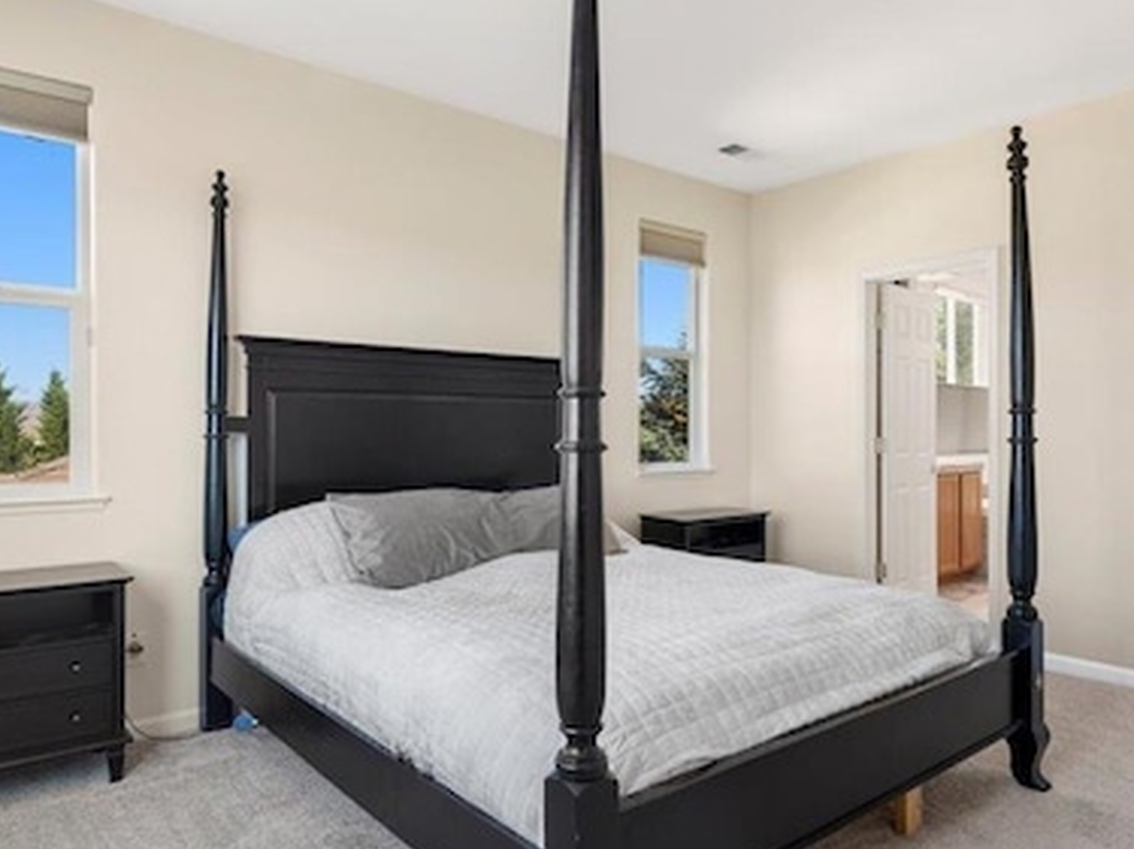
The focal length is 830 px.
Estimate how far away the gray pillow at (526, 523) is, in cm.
339.8
